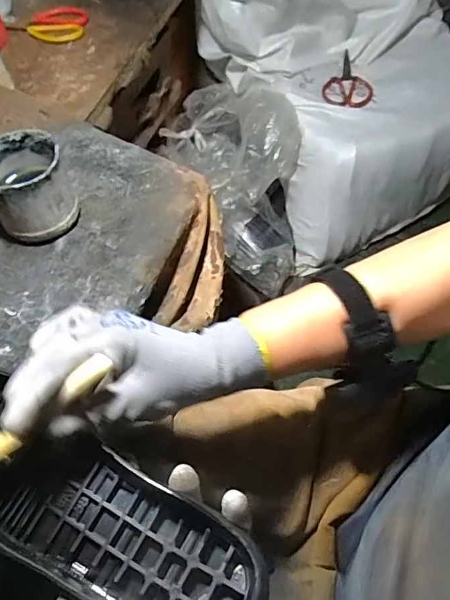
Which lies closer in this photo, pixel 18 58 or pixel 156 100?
pixel 18 58

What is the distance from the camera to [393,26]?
1.209 meters

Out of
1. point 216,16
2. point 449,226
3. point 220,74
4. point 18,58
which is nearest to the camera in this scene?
point 449,226

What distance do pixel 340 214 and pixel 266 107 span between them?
28.9 centimetres

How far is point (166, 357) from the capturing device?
0.295 m

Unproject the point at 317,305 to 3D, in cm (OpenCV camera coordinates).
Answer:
(6.6, 0.4, 33.7)

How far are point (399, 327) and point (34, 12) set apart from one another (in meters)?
0.919

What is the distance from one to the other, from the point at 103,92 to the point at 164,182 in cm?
27.2

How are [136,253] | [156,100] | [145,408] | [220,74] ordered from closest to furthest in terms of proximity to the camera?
1. [145,408]
2. [136,253]
3. [156,100]
4. [220,74]

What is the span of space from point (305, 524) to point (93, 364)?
0.270 meters

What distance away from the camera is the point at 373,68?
1.159 meters

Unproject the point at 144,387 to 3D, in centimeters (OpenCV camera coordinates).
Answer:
(-5.1, 5.5, 28.6)

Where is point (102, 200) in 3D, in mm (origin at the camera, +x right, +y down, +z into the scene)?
(-155, -125, 576)

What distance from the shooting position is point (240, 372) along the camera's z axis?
32.0 cm

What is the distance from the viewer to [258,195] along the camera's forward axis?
1.058 metres

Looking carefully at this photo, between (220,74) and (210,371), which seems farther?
(220,74)

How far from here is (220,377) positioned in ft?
1.026

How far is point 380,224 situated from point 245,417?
2.724ft

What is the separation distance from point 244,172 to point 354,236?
1.073 feet

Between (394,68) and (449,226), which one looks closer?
(449,226)

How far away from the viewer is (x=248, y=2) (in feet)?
3.491

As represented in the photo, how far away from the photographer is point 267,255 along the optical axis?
1066mm

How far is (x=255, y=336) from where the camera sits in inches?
12.88
